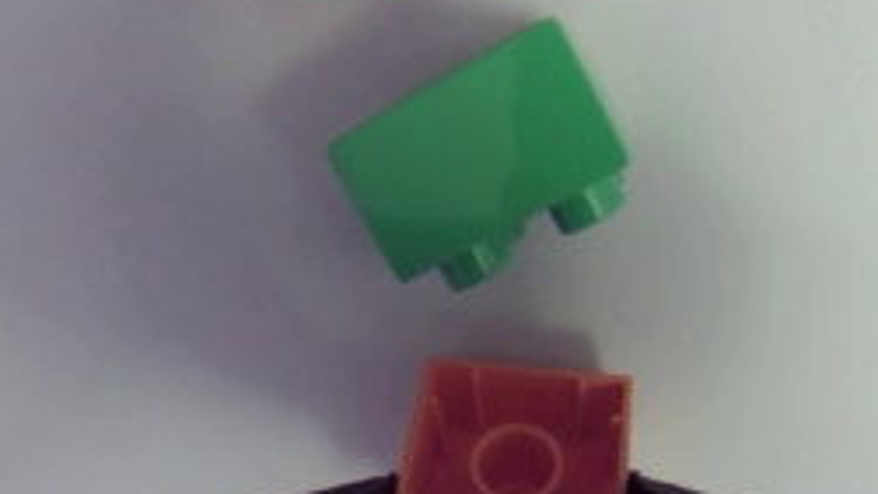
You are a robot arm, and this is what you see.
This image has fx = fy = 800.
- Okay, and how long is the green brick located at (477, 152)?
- 3.1 centimeters
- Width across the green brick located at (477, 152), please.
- 2.0 centimeters
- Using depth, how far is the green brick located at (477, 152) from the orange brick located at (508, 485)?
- 6.6 centimeters
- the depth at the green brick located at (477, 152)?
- 9.0 centimeters
